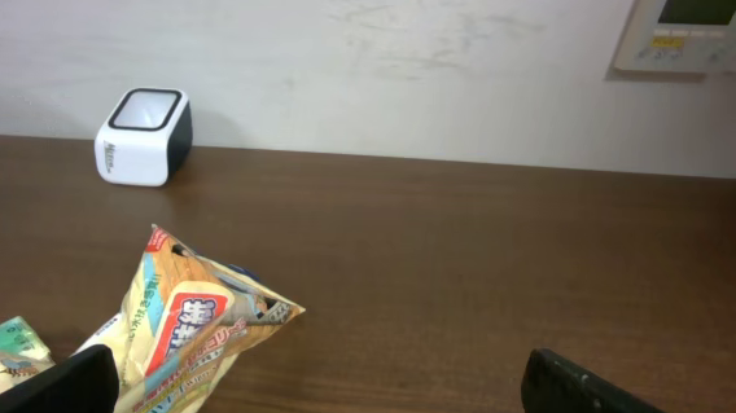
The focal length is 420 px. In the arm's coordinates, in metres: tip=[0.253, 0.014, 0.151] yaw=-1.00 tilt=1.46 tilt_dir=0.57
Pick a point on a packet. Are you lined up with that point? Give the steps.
Packet: at (12, 338)
Spot straight below the gripper: below the image
Offset right in the image: about -0.195 m
Offset up in the image: about 0.125 m
Image right, in the arm's axes = (cos(yaw), sin(yaw)) = (cos(-1.00), sin(-1.00)) = (0.540, -0.841)
Image up, in the arm's axes = (-sin(yaw), cos(yaw)) = (0.841, 0.540)
Move = offset right * image right + offset up * image up = -0.195 * (0.540, -0.841) + 0.125 * (0.841, 0.540) = (0.000, 0.231) m
Goal = tip + move = (0.253, 0.014) + (0.000, 0.231) = (0.253, 0.245) m
Distance to move = sqrt(0.000^2 + 0.231^2) = 0.231 m
Lined up (within 0.02 m)? 0.231 >= 0.02, so no
